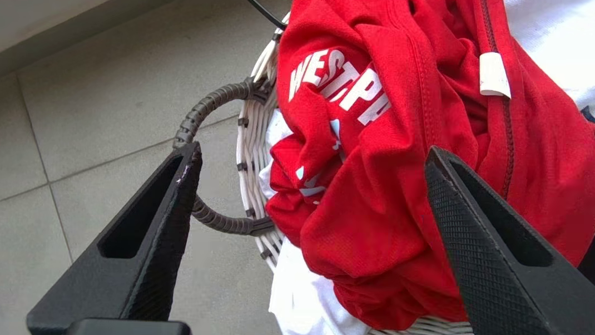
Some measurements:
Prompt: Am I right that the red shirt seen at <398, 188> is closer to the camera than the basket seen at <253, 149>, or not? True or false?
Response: true

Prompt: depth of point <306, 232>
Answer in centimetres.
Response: Around 21.4 cm.

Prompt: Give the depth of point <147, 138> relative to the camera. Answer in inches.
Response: Estimated at 26.3 in.

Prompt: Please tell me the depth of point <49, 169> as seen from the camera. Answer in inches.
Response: Depth: 27.9 in.

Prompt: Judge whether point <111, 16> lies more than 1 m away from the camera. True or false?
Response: false

